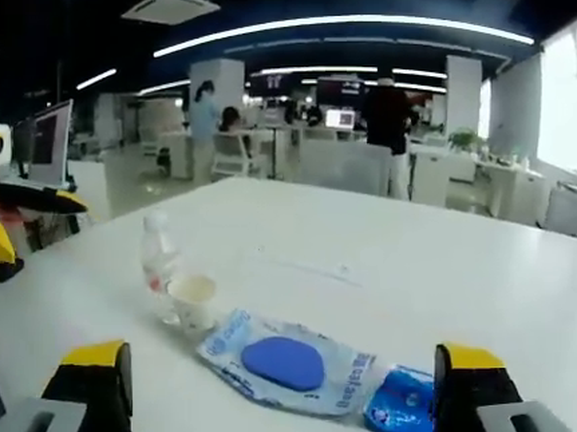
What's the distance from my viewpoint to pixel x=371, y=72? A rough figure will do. Approximately 197 in.
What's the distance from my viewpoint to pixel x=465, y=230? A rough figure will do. Approximately 30 in.
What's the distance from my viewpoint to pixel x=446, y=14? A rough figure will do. Approximately 104 in.
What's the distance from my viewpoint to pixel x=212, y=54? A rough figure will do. Approximately 204 in.
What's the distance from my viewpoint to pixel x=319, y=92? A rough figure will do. Approximately 132 in.
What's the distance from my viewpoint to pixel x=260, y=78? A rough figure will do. Approximately 139 in.
